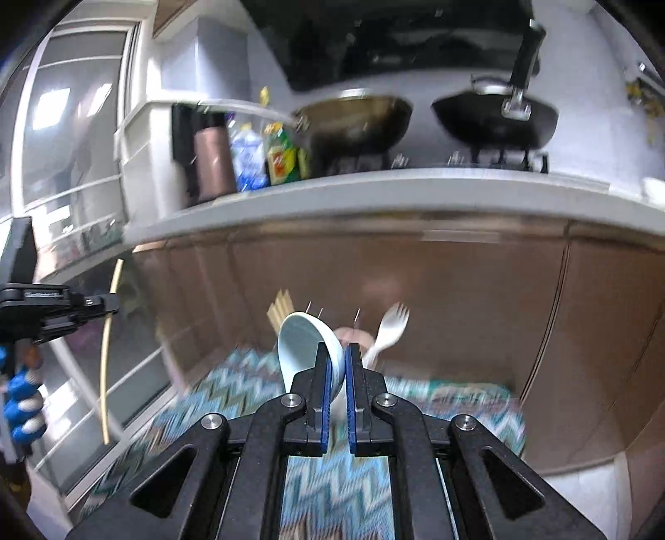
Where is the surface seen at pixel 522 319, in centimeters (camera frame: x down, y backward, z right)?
(5.3, -30.3, 27.0)

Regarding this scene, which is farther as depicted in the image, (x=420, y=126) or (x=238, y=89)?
(x=238, y=89)

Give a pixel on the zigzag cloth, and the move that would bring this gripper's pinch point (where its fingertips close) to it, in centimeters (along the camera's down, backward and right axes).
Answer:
[200,399], offset (19.1, -28.2, -27.1)

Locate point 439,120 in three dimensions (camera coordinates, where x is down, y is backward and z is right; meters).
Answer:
(-0.382, -0.477, 0.238)

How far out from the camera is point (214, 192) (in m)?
0.512

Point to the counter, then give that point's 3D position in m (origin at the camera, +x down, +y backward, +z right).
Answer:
[374,195], at (-0.111, -0.309, 0.046)

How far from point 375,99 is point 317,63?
0.462 metres

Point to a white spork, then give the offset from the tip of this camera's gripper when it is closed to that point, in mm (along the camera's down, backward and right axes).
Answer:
(389,326), offset (15, -165, 59)

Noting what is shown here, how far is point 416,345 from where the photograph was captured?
0.391 m

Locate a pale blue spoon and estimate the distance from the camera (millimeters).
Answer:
(306, 339), 145 millimeters

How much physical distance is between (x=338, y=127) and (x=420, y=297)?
0.389 metres

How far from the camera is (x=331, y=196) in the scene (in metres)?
0.332

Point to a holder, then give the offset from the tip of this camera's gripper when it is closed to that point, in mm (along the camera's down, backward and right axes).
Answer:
(353, 332), offset (27, -194, 19)

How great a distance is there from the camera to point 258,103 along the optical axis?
85.7 cm

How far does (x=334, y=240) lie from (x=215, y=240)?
0.260 metres

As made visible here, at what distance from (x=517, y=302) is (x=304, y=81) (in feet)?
3.032

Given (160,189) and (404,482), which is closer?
(404,482)

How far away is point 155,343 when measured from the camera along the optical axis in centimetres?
95.8

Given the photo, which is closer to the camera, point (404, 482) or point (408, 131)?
point (404, 482)

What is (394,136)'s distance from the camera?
1.668 feet

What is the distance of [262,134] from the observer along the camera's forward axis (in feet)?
2.210

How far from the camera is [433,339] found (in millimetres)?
374
